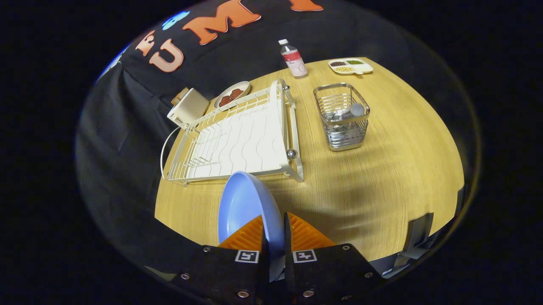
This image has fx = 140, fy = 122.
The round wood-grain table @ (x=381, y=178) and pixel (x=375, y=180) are 1.3cm apart.
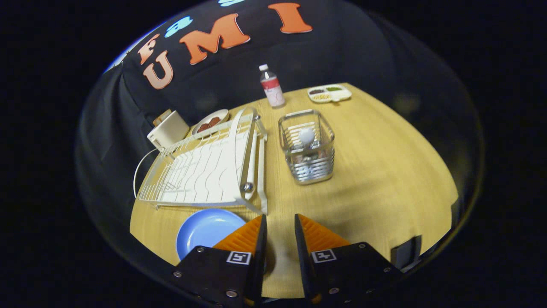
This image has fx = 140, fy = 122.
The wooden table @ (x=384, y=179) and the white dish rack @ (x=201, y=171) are 41.4cm apart.
